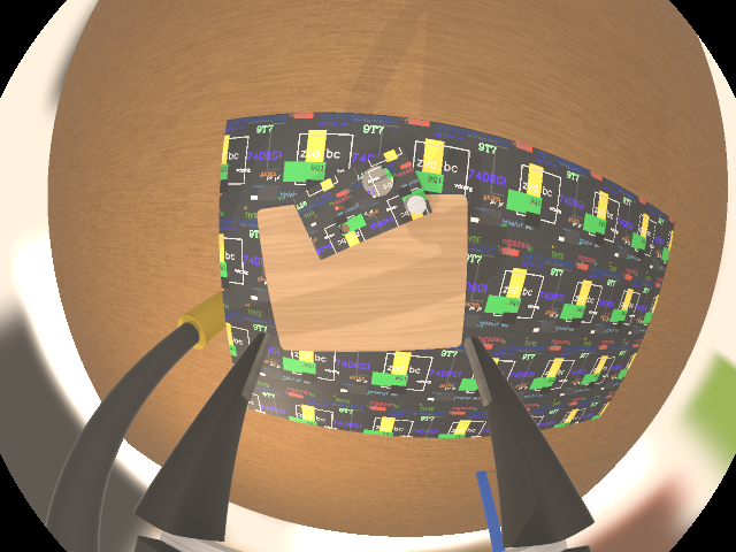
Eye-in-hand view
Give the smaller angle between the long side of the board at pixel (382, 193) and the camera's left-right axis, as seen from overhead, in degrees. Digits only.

24

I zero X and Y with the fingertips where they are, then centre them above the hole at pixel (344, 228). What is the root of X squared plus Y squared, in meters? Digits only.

0.061

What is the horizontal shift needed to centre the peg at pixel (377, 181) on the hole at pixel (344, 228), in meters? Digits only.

0.091

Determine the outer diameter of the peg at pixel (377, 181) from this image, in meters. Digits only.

0.047

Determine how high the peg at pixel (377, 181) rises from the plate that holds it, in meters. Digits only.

0.008

